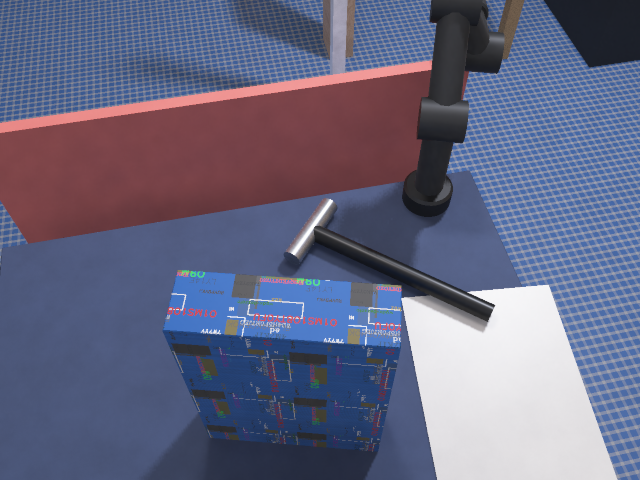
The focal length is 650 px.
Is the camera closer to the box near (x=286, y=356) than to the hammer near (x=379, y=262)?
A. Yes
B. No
A. Yes

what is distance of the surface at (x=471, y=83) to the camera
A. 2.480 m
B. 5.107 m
A. 2.480 m

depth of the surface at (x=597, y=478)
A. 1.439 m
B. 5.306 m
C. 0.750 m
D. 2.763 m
C. 0.750 m

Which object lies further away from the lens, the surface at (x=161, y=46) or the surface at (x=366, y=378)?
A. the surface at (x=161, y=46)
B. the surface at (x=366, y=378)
A. the surface at (x=161, y=46)

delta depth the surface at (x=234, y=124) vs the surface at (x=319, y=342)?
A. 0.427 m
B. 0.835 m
A. 0.427 m

